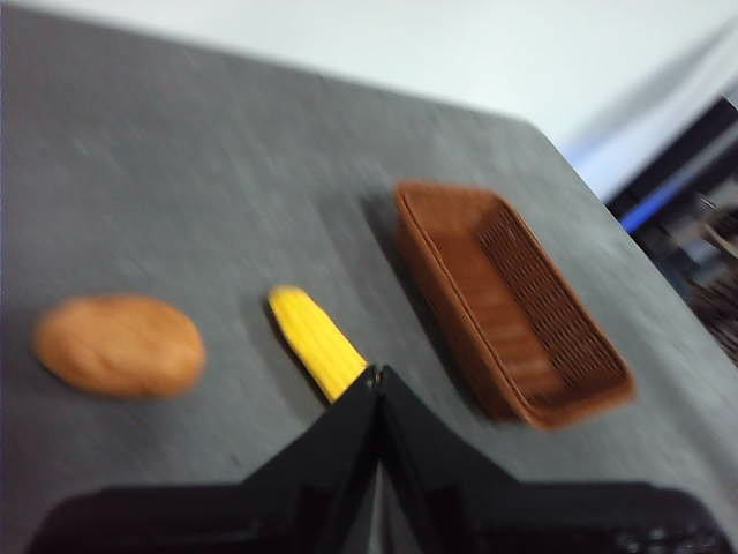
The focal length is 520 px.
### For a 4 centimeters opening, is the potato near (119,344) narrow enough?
No.

